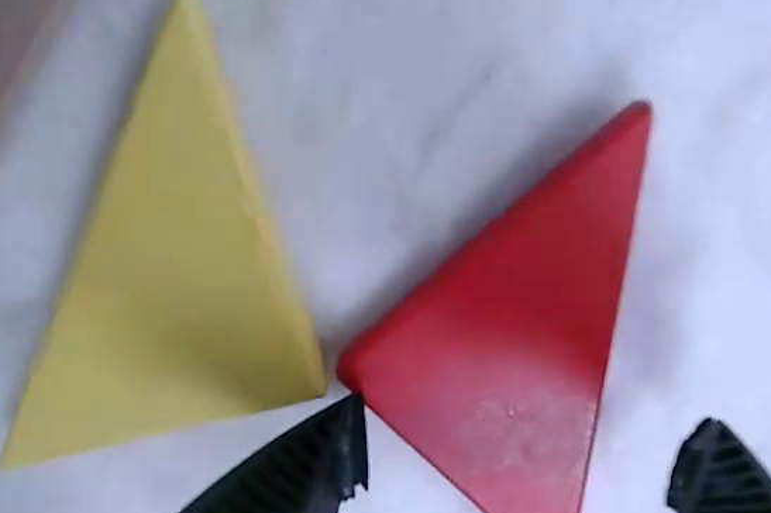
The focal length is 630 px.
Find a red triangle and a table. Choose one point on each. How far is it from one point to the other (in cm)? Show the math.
Red triangle: pixel (512, 361), depth ≈ 11.4 cm
Table: pixel (723, 161), depth ≈ 10.6 cm
Difference across the image ≈ 4.8 cm
Depth difference = 11.4 − 10.6 = 0.8 cm
Straight-line distance = √(difference across the image² + depth difference²) = √(4.8² + 0.8²) = 4.9 cm
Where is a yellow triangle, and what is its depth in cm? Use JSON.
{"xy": [165, 289], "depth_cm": 11.1}
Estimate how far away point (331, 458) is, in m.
0.111
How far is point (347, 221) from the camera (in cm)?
11.1
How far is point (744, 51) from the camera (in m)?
0.099
